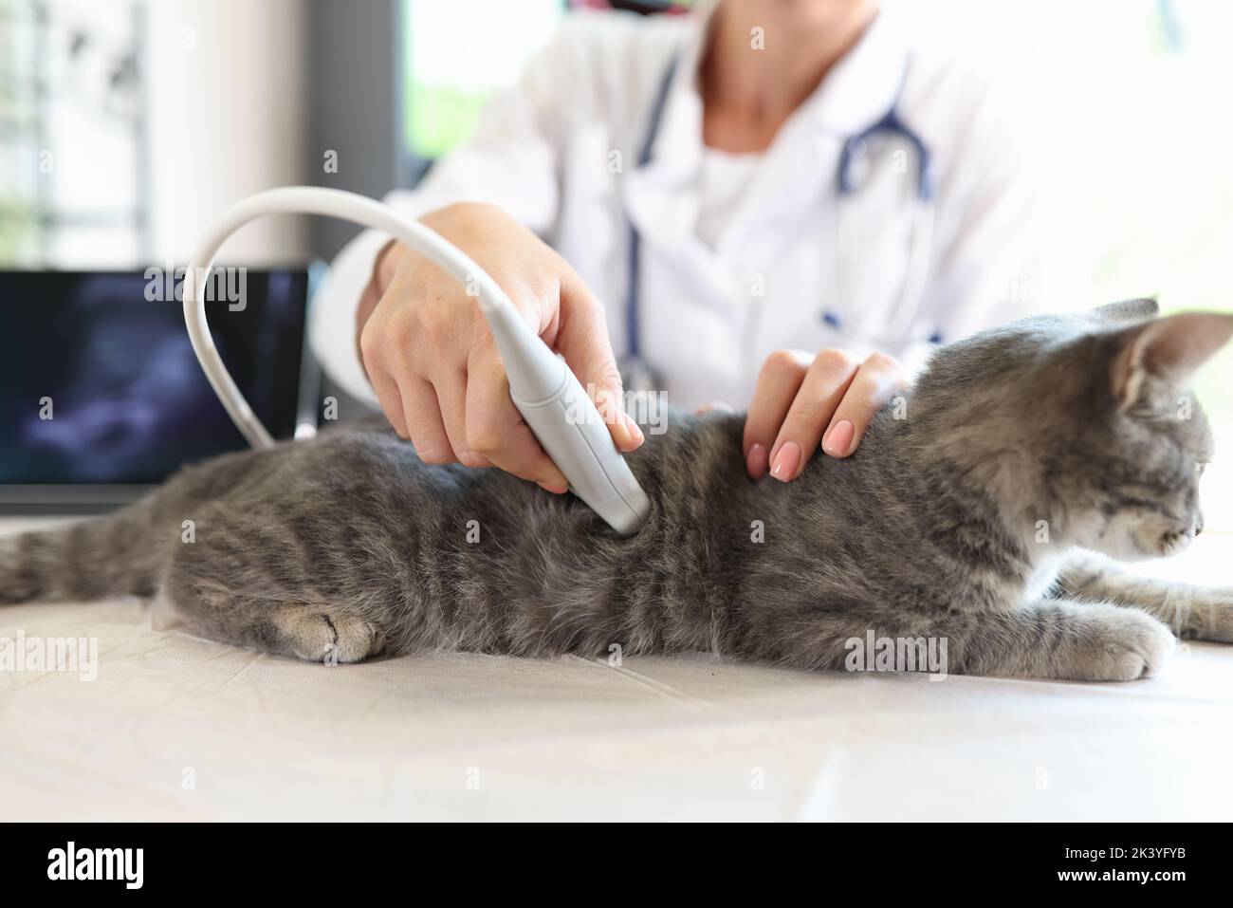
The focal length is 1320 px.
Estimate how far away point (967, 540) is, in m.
0.606
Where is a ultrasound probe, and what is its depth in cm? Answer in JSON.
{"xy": [509, 331], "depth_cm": 53.4}
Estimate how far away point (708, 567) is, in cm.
64.9
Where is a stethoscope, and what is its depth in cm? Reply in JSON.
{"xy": [843, 250], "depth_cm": 100.2}
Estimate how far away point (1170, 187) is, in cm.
138.8
